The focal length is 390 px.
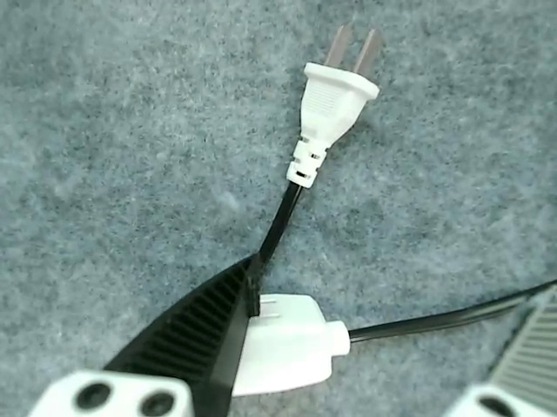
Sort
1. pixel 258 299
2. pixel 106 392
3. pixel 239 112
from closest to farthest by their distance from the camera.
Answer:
pixel 106 392 < pixel 258 299 < pixel 239 112

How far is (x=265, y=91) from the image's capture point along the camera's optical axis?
0.453 ft

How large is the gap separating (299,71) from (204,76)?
34mm

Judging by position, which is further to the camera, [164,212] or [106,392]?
[164,212]

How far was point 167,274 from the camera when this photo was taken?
0.144m

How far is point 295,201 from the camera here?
135 mm

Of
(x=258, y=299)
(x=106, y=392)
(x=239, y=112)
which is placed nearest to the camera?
(x=106, y=392)

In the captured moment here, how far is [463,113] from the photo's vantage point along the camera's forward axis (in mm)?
133

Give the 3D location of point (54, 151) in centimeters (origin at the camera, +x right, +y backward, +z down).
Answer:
(-8.2, -14.5, -2.1)

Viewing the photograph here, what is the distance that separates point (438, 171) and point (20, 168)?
151 mm

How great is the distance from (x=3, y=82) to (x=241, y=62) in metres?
0.089

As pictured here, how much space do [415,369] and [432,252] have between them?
0.138 feet

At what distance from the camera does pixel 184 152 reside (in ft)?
0.463

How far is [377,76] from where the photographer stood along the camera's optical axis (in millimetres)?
135

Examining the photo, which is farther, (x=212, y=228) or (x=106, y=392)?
(x=212, y=228)

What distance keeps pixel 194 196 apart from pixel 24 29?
0.088m

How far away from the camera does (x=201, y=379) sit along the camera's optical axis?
3.18 inches

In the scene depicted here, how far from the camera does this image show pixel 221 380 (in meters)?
0.088

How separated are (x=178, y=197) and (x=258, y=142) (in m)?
0.035

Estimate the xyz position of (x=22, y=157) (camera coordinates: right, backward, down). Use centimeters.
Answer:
(-9.5, -14.6, -1.9)

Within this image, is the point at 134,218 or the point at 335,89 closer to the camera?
the point at 335,89

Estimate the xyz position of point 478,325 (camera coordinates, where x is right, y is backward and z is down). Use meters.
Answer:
(0.069, -0.137, 0.041)

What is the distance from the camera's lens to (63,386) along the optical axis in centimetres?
7.1
